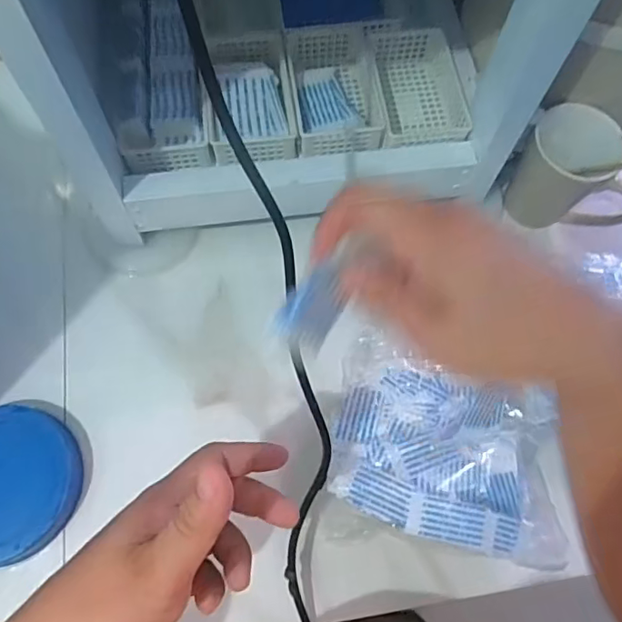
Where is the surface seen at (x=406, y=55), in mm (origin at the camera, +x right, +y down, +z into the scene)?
(92, -248, 527)

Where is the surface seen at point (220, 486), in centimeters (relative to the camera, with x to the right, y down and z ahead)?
(-4.0, 7.8, 24.1)

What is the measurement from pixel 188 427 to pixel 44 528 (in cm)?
13.1

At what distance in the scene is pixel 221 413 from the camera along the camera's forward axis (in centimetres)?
48.1

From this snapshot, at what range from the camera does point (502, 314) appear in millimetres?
250

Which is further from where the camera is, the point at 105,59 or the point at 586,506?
the point at 105,59

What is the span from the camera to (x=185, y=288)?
0.514 metres

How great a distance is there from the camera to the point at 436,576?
0.432 meters

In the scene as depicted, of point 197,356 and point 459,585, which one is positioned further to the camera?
point 197,356

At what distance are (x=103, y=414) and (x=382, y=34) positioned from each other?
43.1cm

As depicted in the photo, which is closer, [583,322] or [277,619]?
[583,322]

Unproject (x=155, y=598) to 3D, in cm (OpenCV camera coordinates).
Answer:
(-6.8, 12.6, 23.8)

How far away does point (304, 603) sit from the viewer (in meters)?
0.422

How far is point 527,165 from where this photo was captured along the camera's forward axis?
0.508 m

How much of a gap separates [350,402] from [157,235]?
0.807 ft

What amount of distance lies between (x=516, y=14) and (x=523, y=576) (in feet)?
1.361

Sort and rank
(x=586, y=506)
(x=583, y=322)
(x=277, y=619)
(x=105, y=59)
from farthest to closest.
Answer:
(x=105, y=59) > (x=277, y=619) > (x=586, y=506) > (x=583, y=322)

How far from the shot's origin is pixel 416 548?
43.5 centimetres

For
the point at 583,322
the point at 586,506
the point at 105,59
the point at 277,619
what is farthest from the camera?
the point at 105,59

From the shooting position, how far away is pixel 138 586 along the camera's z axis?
23.6 centimetres

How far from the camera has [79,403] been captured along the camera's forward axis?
0.469m

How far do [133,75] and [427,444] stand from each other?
1.329 feet

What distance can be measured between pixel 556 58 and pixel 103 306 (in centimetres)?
41.8
